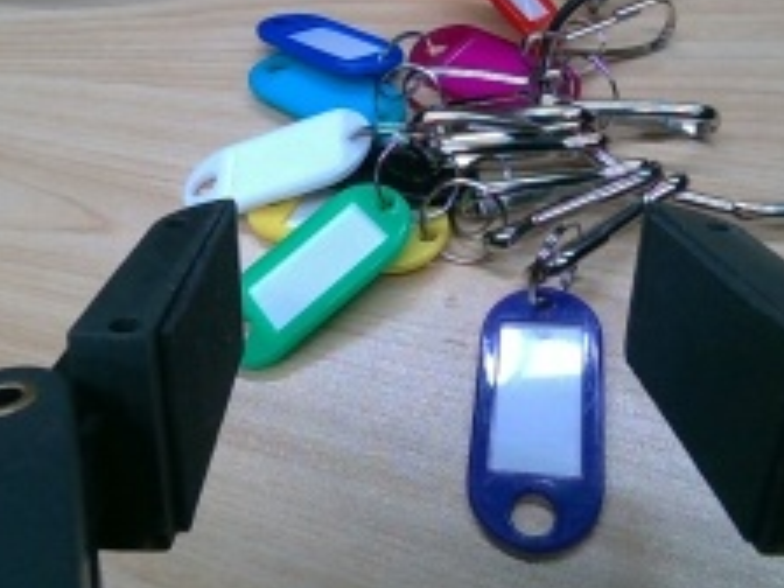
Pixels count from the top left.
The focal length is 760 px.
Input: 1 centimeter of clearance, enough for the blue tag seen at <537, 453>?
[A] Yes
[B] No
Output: [B]
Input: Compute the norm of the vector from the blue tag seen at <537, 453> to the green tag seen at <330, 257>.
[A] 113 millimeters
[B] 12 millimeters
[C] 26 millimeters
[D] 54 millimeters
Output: [D]
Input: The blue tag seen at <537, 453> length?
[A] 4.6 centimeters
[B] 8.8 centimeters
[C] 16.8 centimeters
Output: [A]
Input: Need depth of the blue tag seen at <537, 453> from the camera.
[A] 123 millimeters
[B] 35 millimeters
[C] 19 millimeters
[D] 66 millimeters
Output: [A]
